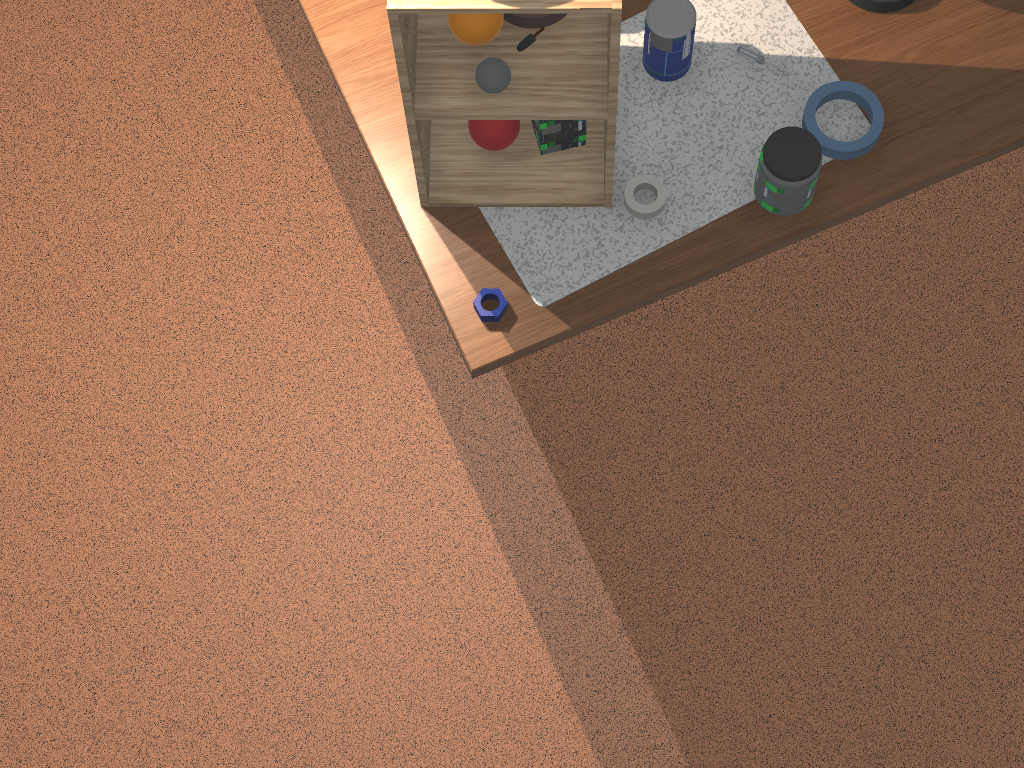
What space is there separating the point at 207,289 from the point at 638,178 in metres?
1.208

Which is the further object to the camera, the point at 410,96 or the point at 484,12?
the point at 410,96

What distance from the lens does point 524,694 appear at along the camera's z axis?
3165 millimetres

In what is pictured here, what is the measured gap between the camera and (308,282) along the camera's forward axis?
3.435 metres

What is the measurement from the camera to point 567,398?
334.4 cm

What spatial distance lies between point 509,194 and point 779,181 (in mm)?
355

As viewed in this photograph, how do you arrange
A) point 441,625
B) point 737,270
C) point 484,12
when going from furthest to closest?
point 737,270 > point 441,625 > point 484,12

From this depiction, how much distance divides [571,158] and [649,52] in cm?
17.3

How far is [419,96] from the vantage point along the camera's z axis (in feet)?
7.410

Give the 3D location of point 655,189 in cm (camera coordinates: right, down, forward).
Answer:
(18.8, -25.5, 247.1)

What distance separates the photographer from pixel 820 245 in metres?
3.431

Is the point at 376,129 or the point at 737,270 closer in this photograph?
the point at 376,129

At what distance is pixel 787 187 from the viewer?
2.383 m

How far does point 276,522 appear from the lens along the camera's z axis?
10.764 ft

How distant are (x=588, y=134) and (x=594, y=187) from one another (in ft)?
0.257

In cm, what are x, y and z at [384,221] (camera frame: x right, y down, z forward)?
(-23.5, -30.0, 347.3)

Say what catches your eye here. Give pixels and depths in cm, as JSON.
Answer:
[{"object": "screwdriver", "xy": [756, 57], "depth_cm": 253.6}, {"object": "ball", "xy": [493, 75], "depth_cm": 222.0}]

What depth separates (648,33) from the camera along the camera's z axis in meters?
2.451
